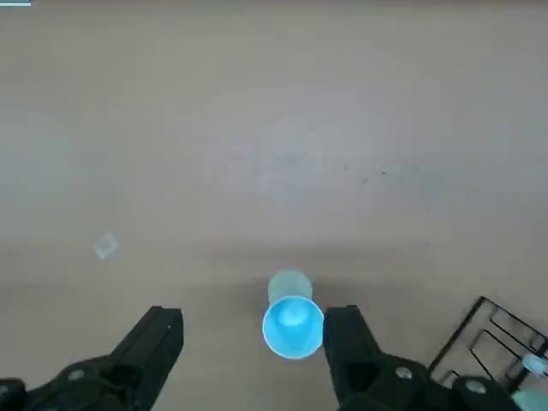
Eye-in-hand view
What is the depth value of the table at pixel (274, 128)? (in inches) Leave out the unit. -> 21.5
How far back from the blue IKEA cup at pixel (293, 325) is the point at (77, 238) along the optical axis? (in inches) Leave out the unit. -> 3.2
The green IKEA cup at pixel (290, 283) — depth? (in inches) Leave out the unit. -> 19.7
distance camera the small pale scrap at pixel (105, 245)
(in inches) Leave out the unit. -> 22.5
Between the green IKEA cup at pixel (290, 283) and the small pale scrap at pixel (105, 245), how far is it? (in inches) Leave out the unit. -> 12.9
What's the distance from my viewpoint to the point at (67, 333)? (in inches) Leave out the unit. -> 22.9
